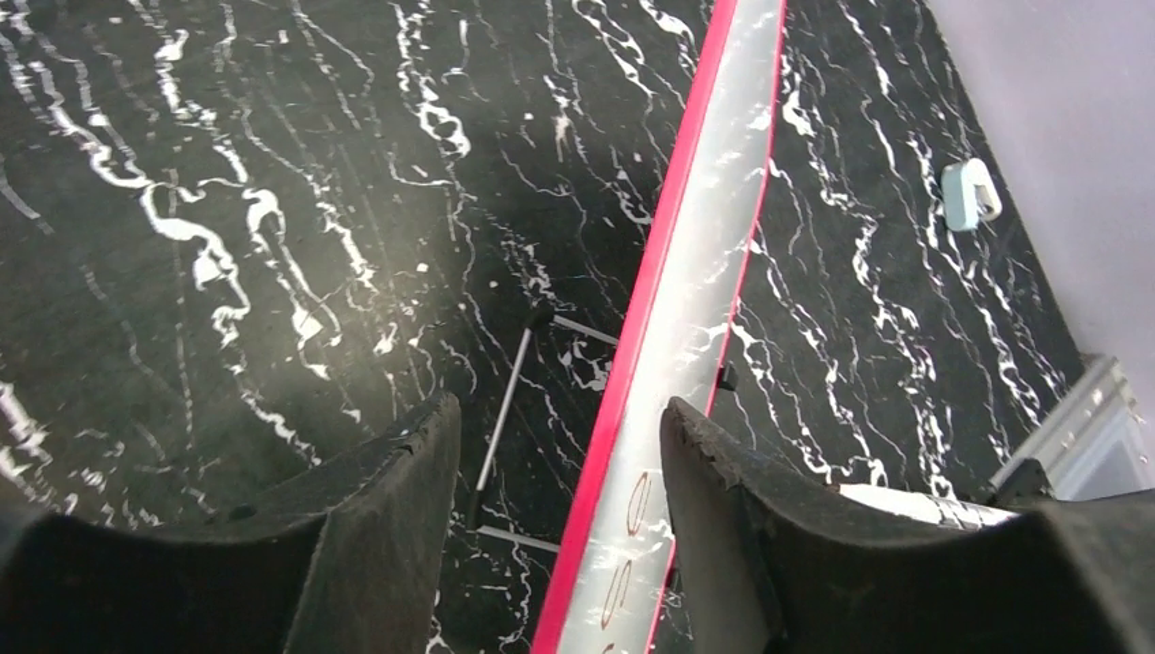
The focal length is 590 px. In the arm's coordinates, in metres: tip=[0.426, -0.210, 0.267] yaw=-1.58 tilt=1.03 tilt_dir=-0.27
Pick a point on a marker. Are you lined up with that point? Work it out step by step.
Marker: pixel (920, 503)
Where the gripper would land if lowered vertically: (406, 395)
Gap right in the picture ≈ 0.152 m
Gap up in the picture ≈ -0.039 m
Picture right, in the arm's axes = (cos(yaw), sin(yaw)) = (cos(-1.58), sin(-1.58)) = (-0.009, -1.000)
Picture up, in the arm's axes = (-sin(yaw), cos(yaw)) = (1.000, -0.009)
Move = gap right * picture right + gap up * picture up = 0.152 * (-0.009, -1.000) + (-0.039) * (1.000, -0.009) = (-0.040, -0.152) m
New position = tip + move = (0.426, -0.210) + (-0.040, -0.152) = (0.386, -0.362) m
Length of the move = sqrt((-0.040)^2 + (-0.152)^2) = 0.157 m
Lined up (within 0.02 m)? 0.157 >= 0.02, so no
